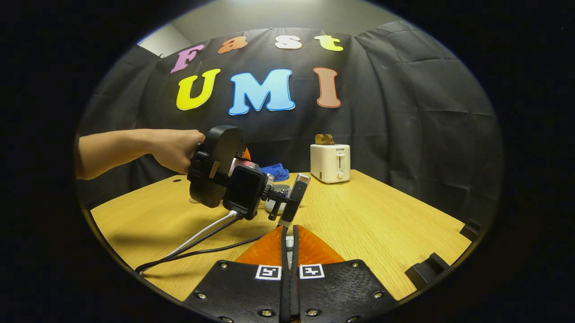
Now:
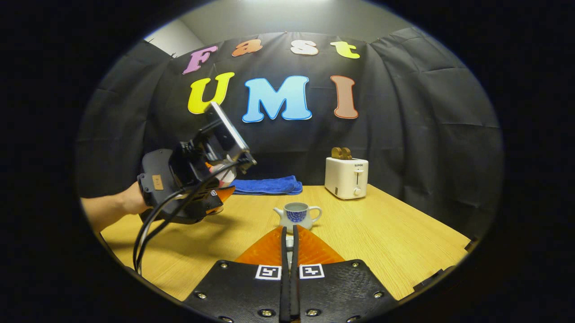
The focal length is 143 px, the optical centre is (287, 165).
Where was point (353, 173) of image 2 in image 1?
[335, 157]
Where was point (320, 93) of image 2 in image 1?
[303, 85]
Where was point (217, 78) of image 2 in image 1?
[204, 75]
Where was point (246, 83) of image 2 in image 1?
[231, 78]
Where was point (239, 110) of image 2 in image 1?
[225, 104]
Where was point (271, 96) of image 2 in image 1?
[256, 89]
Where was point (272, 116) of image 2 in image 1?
[257, 108]
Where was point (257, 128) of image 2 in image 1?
[243, 120]
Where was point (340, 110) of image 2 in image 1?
[323, 100]
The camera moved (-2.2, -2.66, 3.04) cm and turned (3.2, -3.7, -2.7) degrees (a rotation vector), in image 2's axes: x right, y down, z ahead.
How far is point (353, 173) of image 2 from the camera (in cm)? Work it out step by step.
Same point in image 1: (335, 157)
Lens distortion: small
With the camera's turn undone = (335, 157) rotated by (-3.2, 3.7, 2.7) degrees = (346, 167)
Shift in x = 346 - 353 = -7 px, too small to triangulate
Estimated depth ≈ 47.2 cm
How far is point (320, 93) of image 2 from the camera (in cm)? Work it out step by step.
Same point in image 1: (303, 85)
Lens distortion: too large to triangulate
Estimated depth ≈ 67.0 cm
